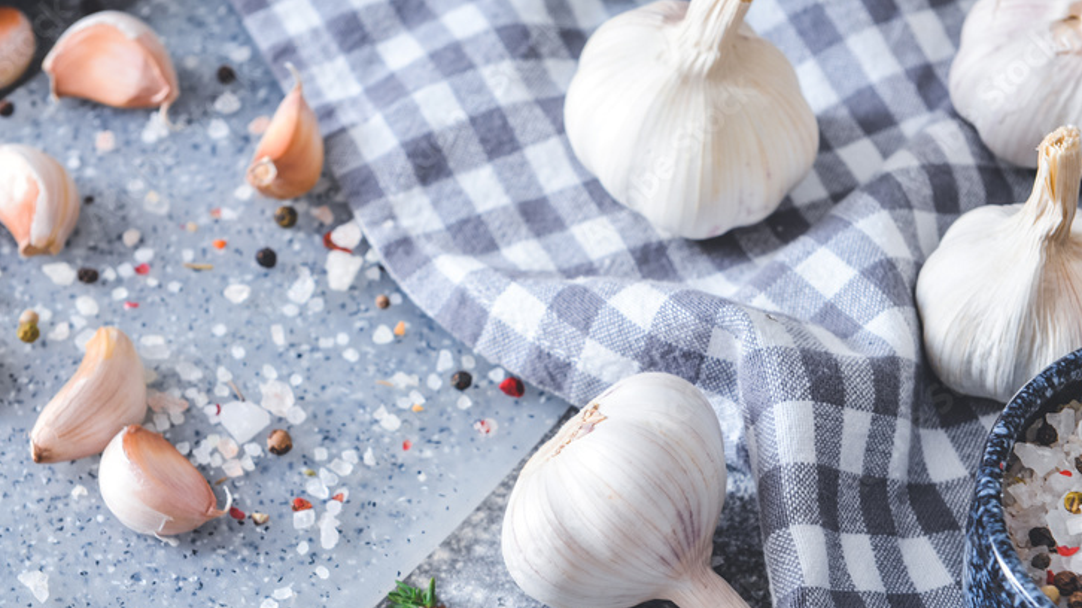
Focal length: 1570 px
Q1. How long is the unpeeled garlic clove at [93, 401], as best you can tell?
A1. 0.03 meters

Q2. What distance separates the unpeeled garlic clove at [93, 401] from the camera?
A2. 0.32 meters

